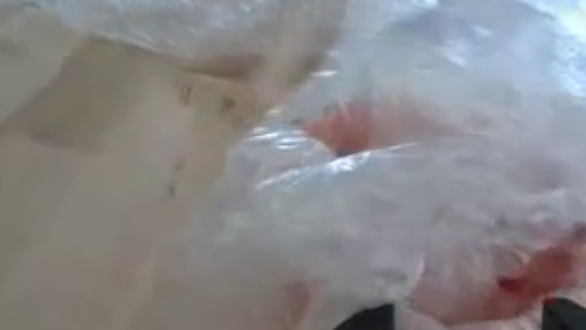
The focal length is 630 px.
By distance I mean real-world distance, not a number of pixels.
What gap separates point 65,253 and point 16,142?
0.074 metres

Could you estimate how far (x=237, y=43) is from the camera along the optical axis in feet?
1.285

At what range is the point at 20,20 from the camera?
39.3 cm

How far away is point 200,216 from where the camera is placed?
0.287 metres

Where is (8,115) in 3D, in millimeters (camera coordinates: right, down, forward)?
(-132, -22, 328)

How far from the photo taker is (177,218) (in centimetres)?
28.5

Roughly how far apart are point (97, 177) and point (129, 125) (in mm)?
39

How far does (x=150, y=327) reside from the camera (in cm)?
24.2

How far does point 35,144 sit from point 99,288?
9.2 cm

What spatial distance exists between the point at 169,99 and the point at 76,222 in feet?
0.311

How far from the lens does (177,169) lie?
0.310 metres

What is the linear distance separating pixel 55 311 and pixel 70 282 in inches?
0.55

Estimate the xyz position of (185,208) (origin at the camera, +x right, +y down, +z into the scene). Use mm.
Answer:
(-46, 20, 291)

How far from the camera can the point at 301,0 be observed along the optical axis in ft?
1.295

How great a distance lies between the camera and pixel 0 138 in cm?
31.5

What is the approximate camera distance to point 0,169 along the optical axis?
30.0 centimetres

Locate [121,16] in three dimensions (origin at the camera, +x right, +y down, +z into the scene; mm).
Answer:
(-98, -86, 403)
